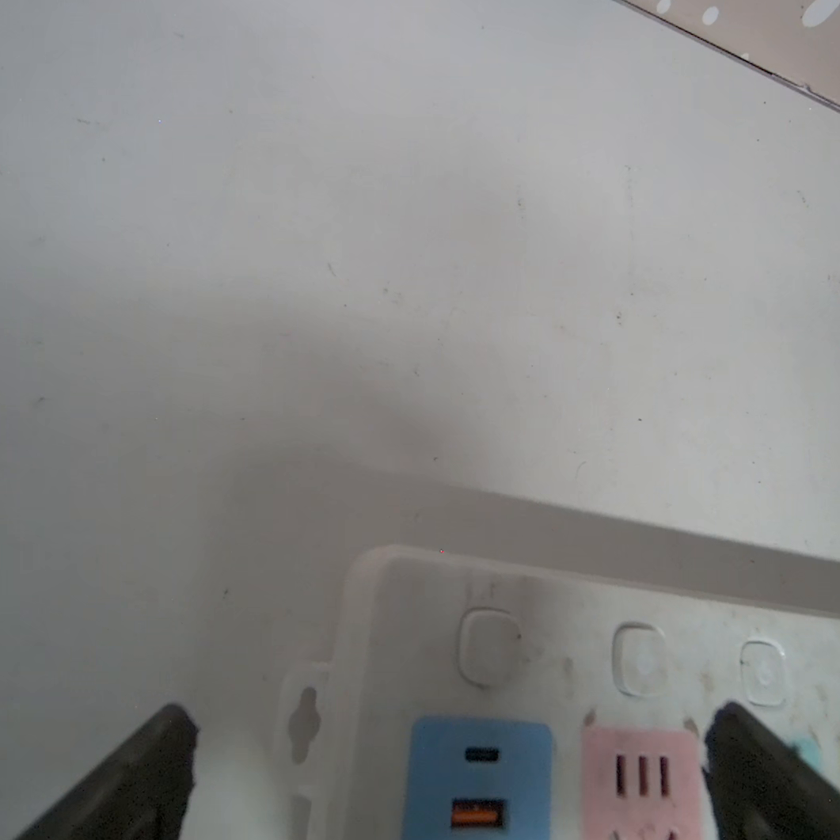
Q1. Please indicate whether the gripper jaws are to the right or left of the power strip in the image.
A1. left

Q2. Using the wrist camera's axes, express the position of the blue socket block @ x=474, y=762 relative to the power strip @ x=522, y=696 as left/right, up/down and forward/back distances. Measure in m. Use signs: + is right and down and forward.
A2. -0.011, 0.010, -0.008

